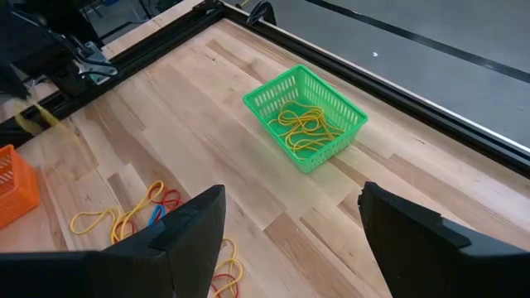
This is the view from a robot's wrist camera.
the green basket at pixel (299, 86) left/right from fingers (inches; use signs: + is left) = -1.5
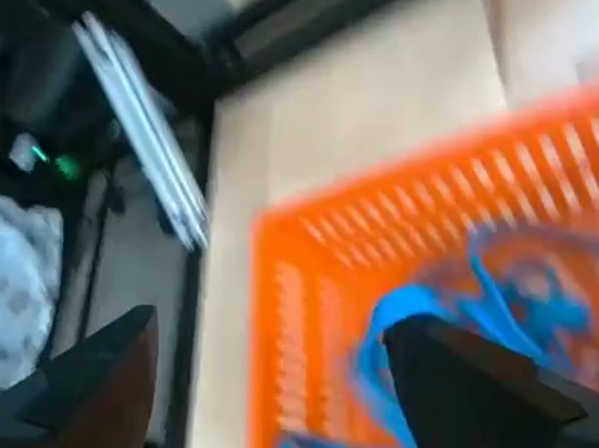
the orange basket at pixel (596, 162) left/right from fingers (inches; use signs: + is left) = -4.2
